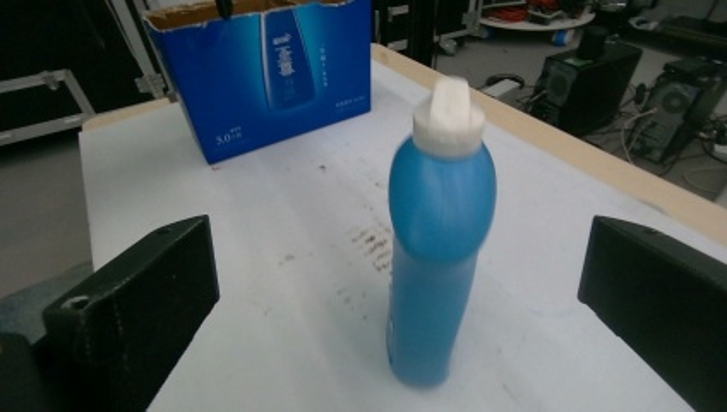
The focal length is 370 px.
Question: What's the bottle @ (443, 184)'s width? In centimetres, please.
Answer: 4.0 cm

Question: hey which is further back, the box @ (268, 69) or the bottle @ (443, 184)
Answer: the box

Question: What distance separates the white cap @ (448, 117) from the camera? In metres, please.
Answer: 0.144 m

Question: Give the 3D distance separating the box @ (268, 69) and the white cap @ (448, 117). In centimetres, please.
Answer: 35.6 cm

